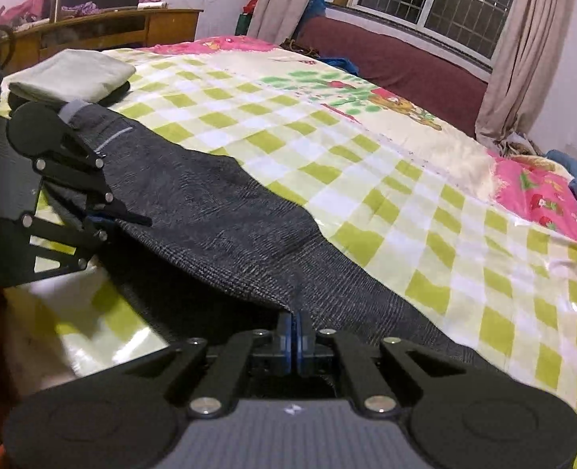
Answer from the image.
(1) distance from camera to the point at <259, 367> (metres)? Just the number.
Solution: 0.090
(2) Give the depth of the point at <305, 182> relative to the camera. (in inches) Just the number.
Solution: 16.4
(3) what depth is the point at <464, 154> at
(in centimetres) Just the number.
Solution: 73.9
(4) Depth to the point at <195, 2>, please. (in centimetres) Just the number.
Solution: 170.2
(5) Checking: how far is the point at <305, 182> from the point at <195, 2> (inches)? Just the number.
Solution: 90.2
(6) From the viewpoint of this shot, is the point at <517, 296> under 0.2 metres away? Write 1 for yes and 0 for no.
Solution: 0
